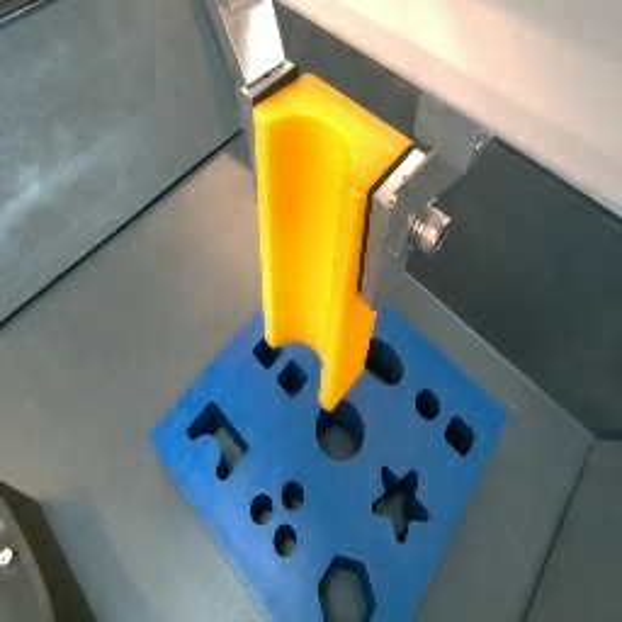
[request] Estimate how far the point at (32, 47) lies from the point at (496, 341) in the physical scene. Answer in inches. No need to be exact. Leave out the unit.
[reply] 23
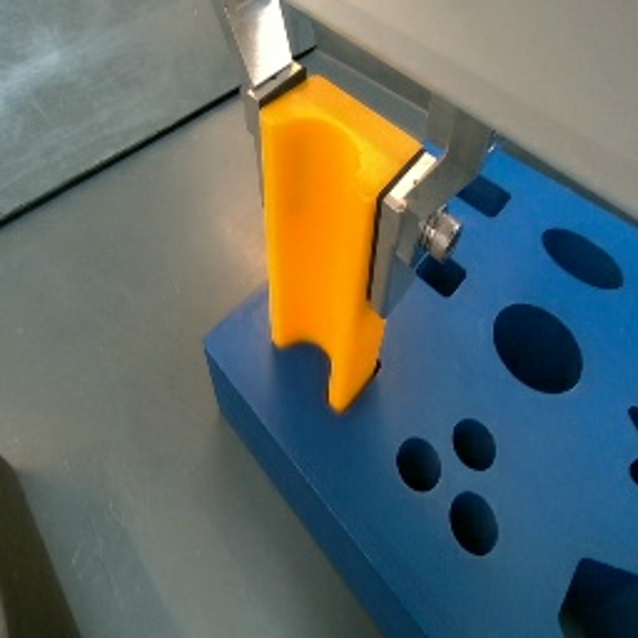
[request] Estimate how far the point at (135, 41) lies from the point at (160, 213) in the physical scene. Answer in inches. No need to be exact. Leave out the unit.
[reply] 6
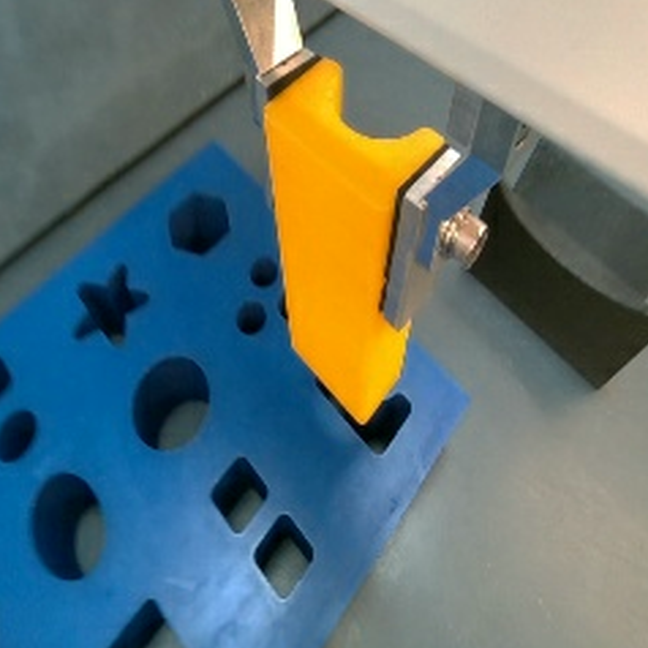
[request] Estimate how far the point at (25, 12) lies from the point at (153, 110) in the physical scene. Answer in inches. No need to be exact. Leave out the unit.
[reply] 4
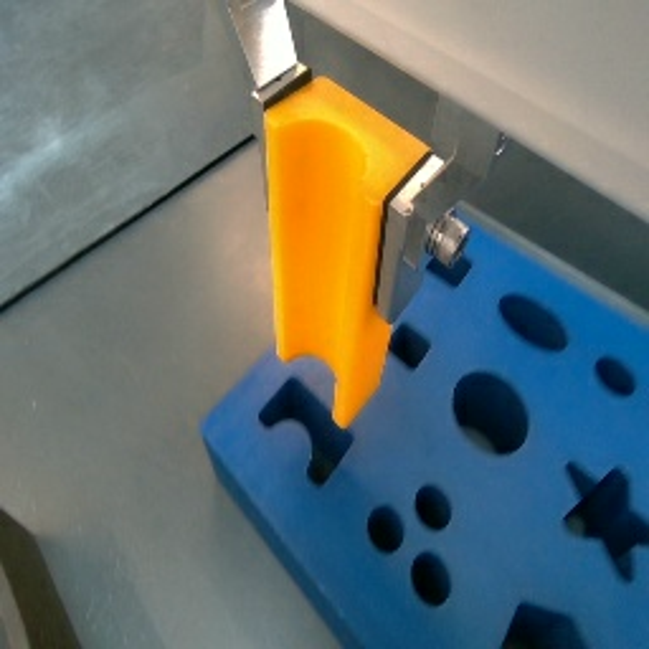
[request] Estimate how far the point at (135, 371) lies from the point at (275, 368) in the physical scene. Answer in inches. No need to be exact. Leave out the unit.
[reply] 5
